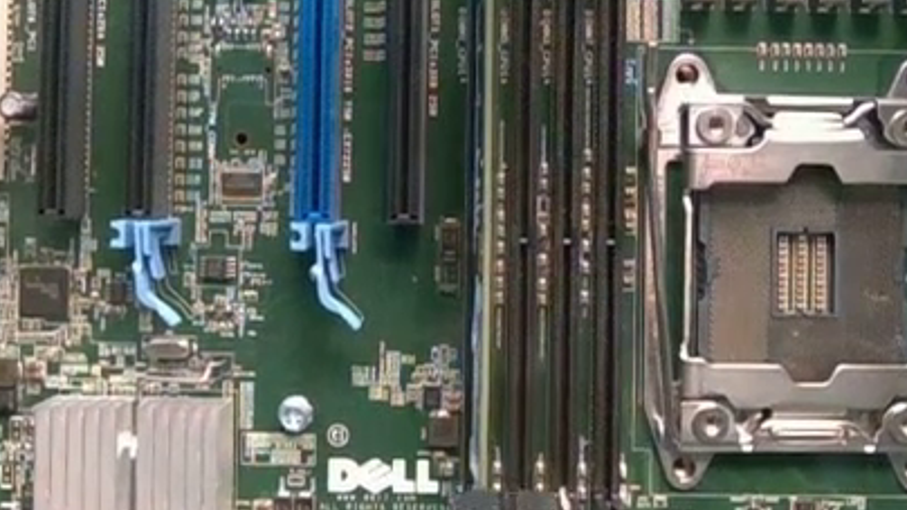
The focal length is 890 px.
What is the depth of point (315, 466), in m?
0.21
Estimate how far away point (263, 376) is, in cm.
21.3
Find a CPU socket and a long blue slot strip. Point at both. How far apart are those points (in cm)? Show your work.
CPU socket: at (802, 248), depth ≈ 21.2 cm
Long blue slot strip: at (317, 230), depth ≈ 20.1 cm
Difference in the image plane ≈ 11.5 cm
Depth difference = 21.2 - 20.1 = 1.1 cm
Total distance = sqrt(difference in the image plane^2 + depth difference^2) = sqrt(11.5^2 + 1.1^2) = 11.6 cm
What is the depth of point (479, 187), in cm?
21.0
